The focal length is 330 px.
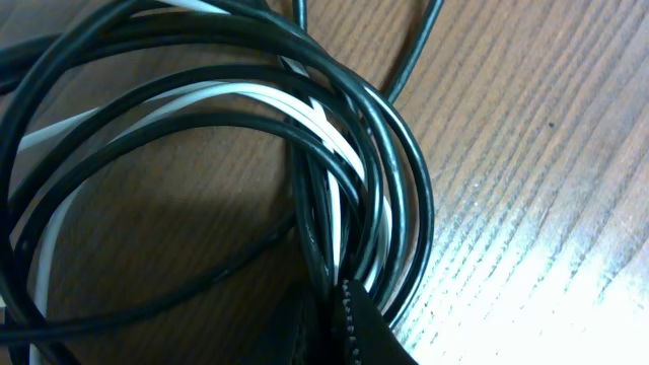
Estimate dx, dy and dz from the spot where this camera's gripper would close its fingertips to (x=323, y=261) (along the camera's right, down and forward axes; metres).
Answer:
(0.000, -0.011, 0.001)

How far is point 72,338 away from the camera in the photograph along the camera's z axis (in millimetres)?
97

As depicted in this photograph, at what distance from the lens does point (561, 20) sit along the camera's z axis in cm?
11.4

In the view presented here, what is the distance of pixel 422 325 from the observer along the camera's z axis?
0.347 feet

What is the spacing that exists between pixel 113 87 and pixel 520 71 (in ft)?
0.460

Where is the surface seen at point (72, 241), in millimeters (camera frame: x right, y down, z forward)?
(-84, 19, 108)

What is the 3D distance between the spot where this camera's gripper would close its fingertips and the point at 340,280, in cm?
0.7

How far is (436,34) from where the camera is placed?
4.48 inches

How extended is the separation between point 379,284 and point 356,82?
6.0cm

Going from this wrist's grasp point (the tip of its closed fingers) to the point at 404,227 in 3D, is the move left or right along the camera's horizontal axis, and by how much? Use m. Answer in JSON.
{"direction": "right", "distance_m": 0.024}

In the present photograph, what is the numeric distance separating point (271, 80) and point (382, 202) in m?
0.051

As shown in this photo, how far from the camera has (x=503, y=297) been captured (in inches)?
4.19

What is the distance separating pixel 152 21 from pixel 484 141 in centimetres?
11.3

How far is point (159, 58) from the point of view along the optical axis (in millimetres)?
112

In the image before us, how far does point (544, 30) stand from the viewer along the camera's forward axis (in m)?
0.114

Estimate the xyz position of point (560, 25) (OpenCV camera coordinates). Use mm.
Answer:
(82, -55, 114)

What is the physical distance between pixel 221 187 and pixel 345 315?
6.0cm

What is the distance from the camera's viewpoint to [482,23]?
11.4cm

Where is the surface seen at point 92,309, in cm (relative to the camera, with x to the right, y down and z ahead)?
(-7.6, 4.1, 10.6)

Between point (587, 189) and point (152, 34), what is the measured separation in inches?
5.90

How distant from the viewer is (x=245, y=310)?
10.6cm
